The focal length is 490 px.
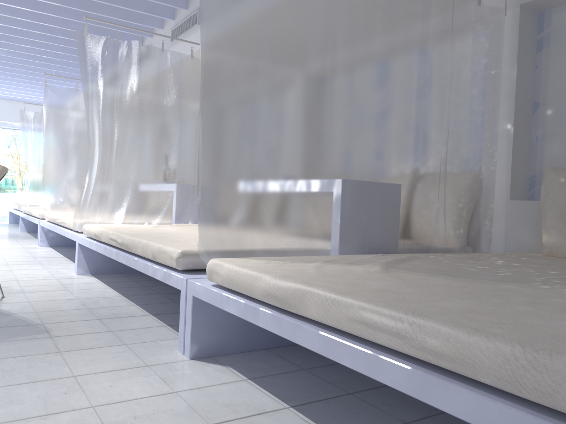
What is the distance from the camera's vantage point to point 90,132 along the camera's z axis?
385 centimetres

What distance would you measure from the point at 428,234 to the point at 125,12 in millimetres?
4087

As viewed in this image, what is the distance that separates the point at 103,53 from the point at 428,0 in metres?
2.47

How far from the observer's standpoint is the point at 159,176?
13.5ft

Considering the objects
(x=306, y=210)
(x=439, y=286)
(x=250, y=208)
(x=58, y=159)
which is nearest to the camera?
(x=439, y=286)

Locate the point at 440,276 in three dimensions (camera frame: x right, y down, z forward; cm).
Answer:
(50, 21, 156)

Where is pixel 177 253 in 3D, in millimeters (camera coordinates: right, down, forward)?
(-442, 173, 2059)

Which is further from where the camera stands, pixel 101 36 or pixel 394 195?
pixel 101 36

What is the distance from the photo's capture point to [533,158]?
10.0 ft

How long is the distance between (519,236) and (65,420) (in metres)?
2.58

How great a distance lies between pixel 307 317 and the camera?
50.3 inches

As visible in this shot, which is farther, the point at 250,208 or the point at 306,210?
the point at 306,210

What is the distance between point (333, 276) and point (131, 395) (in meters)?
0.72

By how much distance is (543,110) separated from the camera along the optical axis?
119 inches

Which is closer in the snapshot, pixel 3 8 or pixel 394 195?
pixel 394 195

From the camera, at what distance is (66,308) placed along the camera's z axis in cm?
261

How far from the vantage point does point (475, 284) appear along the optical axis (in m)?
1.46

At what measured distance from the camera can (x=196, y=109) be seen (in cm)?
431

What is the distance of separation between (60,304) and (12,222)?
767cm

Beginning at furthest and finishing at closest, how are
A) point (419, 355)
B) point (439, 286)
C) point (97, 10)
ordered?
point (97, 10) → point (439, 286) → point (419, 355)

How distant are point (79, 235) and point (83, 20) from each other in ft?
8.91

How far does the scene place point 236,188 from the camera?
6.68 ft

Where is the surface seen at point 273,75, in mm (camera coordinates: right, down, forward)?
(-39, -585, 2104)
